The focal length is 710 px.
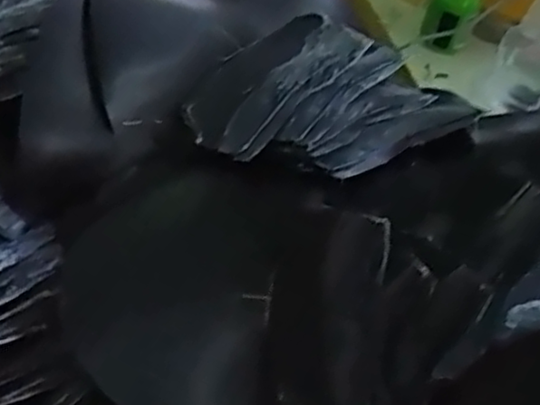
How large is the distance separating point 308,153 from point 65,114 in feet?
0.54

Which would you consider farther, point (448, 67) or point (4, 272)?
point (448, 67)

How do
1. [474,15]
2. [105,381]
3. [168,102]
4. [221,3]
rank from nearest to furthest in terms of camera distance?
[105,381], [168,102], [221,3], [474,15]

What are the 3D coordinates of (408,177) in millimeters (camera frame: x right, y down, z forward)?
(84, -15, 429)

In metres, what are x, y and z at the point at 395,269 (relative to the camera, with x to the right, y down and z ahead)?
(0.067, 0.036, 0.381)

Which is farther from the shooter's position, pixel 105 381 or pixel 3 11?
pixel 3 11

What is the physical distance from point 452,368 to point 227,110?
0.667 feet

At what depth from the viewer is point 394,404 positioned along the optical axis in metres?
0.39

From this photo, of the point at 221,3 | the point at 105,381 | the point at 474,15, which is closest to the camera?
the point at 105,381

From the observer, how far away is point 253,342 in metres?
0.41

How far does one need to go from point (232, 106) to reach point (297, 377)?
0.558 ft

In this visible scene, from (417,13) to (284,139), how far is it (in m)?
0.39

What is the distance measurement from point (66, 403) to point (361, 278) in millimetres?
174

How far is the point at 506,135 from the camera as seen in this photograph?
46.5 centimetres

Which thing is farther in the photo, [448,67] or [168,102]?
[448,67]

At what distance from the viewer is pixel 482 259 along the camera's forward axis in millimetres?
374

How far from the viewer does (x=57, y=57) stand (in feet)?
1.50

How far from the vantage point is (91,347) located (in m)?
0.40

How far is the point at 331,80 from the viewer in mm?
446

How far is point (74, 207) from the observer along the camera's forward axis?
1.506 ft

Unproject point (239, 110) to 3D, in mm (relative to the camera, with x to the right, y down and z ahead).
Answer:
(-19, -57, 443)

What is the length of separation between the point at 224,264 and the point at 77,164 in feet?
0.40

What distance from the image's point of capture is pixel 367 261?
381 mm
